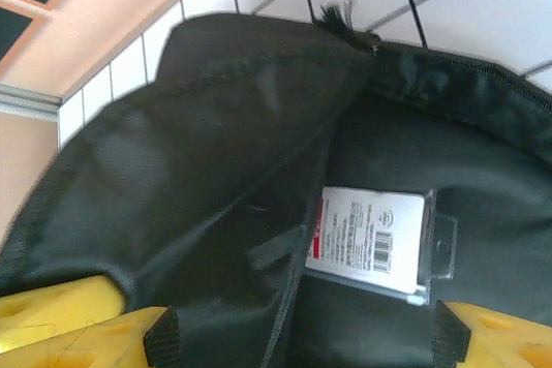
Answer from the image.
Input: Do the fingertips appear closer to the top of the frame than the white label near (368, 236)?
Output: no
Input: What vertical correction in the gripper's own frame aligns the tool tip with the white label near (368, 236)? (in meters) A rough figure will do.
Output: 0.12 down
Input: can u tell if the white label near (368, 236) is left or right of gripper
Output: right
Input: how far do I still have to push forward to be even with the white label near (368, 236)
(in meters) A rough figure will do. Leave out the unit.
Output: 0.21
